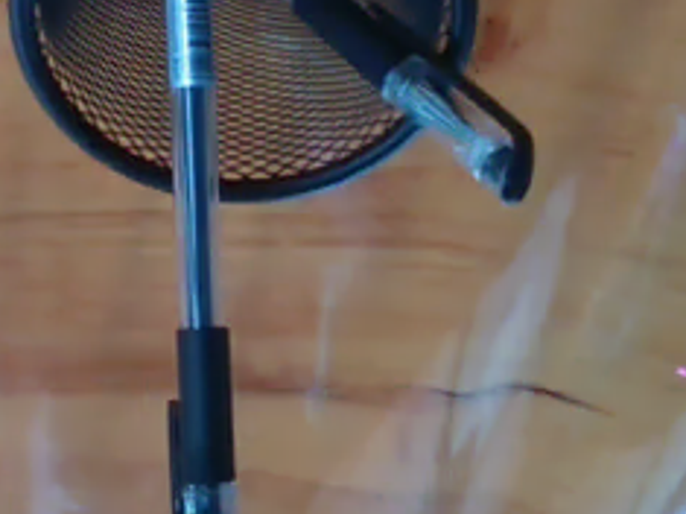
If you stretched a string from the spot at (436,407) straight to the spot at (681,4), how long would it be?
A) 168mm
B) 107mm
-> A
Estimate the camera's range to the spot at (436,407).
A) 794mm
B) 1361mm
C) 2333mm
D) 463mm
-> D
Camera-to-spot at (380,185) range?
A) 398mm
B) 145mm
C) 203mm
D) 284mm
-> A
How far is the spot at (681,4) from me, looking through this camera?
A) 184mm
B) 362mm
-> B
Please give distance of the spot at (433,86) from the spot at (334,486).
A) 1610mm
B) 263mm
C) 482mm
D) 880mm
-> B
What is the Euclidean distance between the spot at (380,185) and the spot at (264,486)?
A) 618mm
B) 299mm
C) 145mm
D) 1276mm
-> C
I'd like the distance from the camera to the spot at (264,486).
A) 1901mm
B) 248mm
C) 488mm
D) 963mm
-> C
